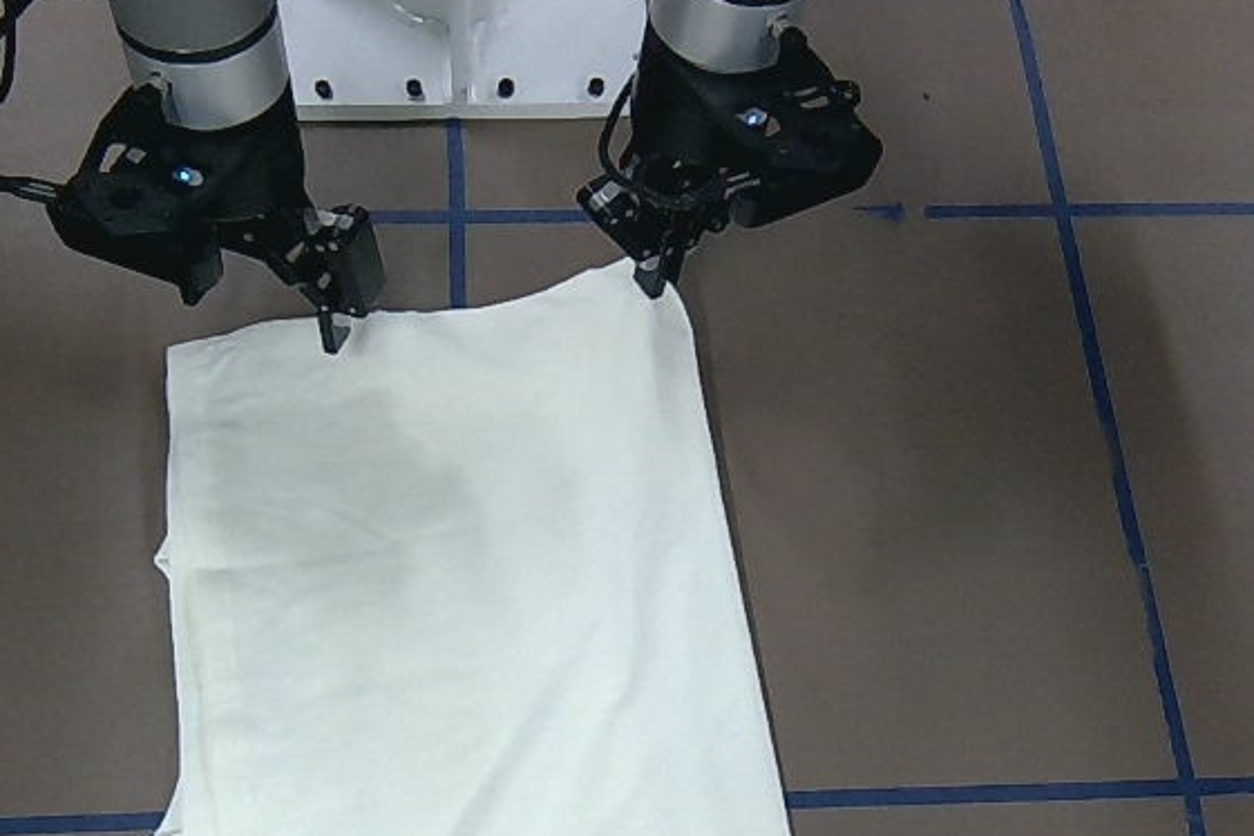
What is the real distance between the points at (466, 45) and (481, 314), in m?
0.19
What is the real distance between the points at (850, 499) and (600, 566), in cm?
16.1
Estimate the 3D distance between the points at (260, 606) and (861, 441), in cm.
37.4
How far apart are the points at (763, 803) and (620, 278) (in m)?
0.33
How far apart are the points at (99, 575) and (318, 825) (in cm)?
20.2
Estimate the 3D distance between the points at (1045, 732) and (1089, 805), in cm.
4.8
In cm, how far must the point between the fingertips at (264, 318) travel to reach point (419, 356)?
9.3
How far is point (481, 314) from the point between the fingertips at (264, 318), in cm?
13.3
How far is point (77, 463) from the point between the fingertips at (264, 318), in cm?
14.3
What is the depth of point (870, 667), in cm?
88.3
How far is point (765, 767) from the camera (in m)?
0.84
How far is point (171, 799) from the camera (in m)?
0.83
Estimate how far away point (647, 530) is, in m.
0.89
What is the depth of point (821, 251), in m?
1.01
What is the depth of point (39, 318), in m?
0.96
